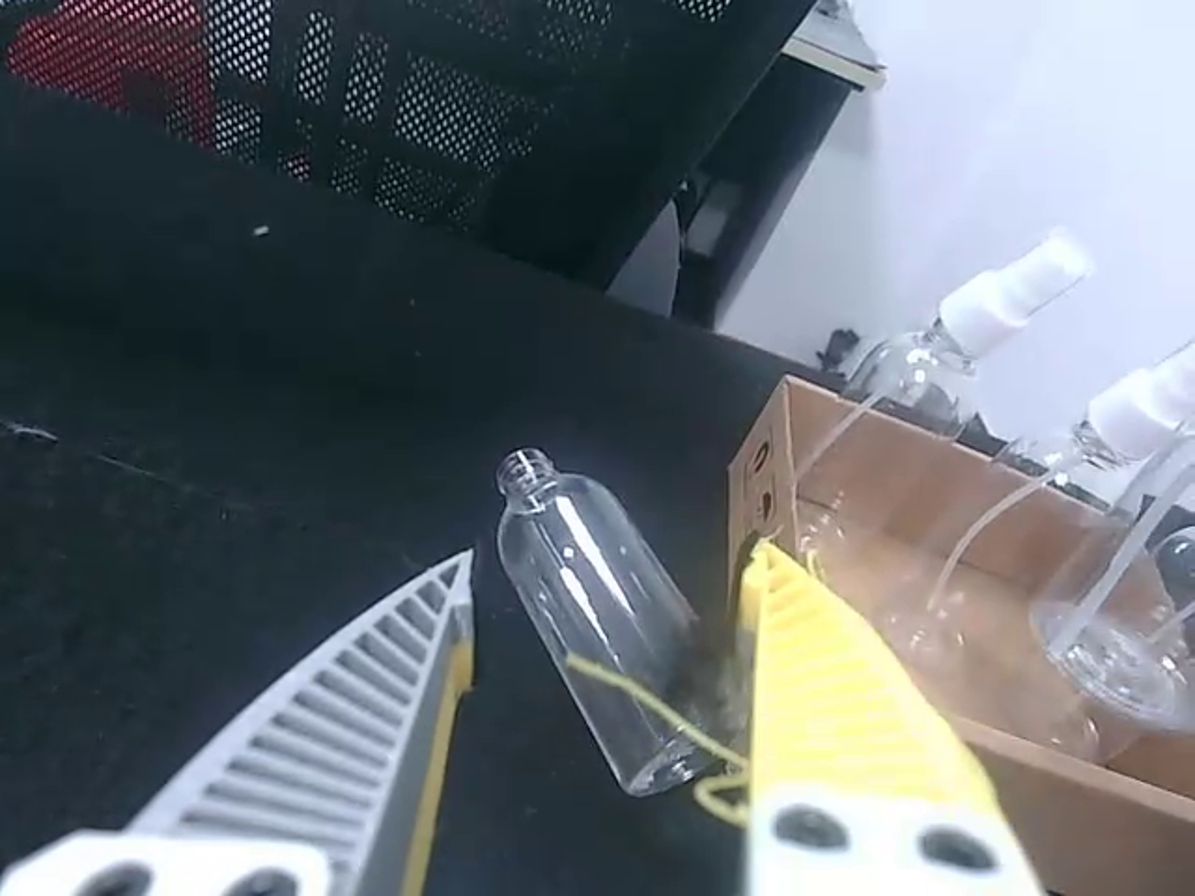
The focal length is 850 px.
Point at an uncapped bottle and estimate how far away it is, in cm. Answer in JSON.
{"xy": [600, 635], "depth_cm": 22.8}
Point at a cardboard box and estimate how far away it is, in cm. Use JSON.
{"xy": [766, 497], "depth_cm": 30.0}
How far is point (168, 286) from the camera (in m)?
0.330
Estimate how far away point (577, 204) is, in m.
0.464
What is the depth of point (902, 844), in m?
0.074
